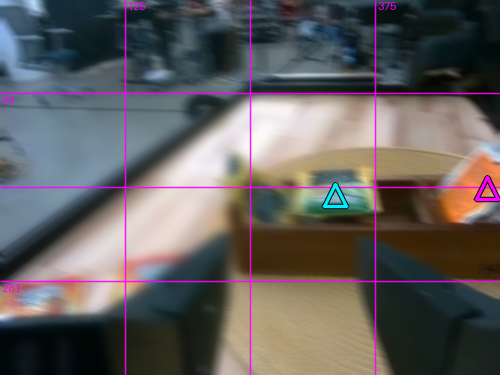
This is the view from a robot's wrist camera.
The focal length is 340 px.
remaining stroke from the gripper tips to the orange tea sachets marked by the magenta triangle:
13.0 cm.
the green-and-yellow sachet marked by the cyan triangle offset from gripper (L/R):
Right 4.5 cm.
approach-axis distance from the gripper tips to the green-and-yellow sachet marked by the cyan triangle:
15.9 cm.
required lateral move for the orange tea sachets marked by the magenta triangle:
Right.
